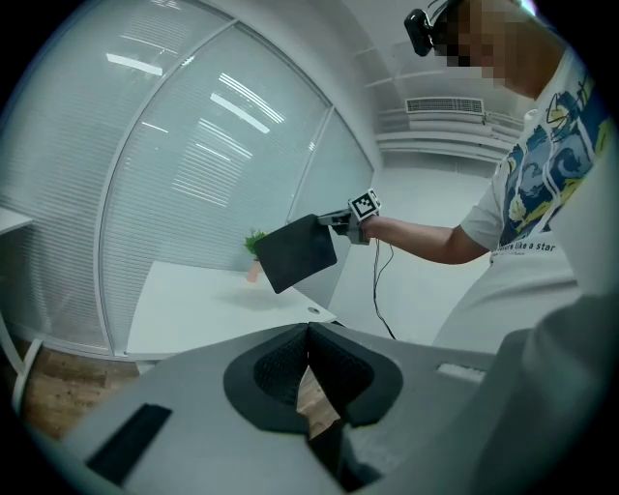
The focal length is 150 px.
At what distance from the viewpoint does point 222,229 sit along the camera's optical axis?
0.81 meters

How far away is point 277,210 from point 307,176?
412 mm

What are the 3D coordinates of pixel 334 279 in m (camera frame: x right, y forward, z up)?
(0.324, 1.915, -0.437)

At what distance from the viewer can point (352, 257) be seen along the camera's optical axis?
6.529 ft

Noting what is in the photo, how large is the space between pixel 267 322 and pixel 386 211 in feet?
6.79

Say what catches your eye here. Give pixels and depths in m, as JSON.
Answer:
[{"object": "desk", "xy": [192, 300], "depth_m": 0.448}]

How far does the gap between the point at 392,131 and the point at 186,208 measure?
2.93 m

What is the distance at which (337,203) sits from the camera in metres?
1.54

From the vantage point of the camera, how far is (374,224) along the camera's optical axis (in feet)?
1.34

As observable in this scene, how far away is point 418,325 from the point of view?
1441 mm

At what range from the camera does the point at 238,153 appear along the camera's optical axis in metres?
0.74

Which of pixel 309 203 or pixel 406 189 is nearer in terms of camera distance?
pixel 309 203

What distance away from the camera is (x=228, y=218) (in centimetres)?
81.4

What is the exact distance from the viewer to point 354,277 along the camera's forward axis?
1935 millimetres

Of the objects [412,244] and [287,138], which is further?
[287,138]

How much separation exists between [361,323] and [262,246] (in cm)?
193.0

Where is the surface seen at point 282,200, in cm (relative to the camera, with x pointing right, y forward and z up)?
(-20.3, 105.6, 35.2)

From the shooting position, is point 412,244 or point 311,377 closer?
point 412,244
